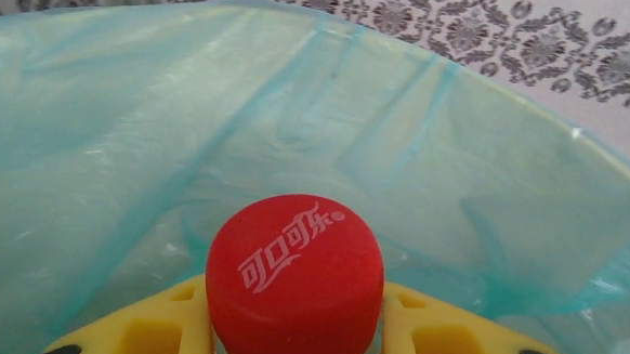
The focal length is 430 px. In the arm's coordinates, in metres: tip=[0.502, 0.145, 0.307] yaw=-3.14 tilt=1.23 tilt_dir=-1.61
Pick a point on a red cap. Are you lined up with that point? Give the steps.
Red cap: at (297, 277)
Where the gripper would land if lowered vertically: (299, 304)
Error right in the image: about -0.004 m
Error up in the image: about -0.010 m (measured in the arm's xy plane; from this camera angle, the point appears above the landing spot)
Image right, in the arm's axes = (cos(yaw), sin(yaw)) = (cos(-3.14), sin(-3.14)) = (-1.000, -0.002)
Image up, in the arm's axes = (-sin(yaw), cos(yaw)) = (0.002, -1.000)
Move = error right * image right + error up * image up = -0.004 * (-1.000, -0.002) + (-0.010) * (0.002, -1.000) = (0.004, 0.010) m
Goal = tip + move = (0.502, 0.145) + (0.004, 0.010) = (0.506, 0.155) m
Distance to move = sqrt(0.004^2 + 0.010^2) = 0.011 m
Lined up (within 0.02 m)? 0.011 < 0.02, so yes
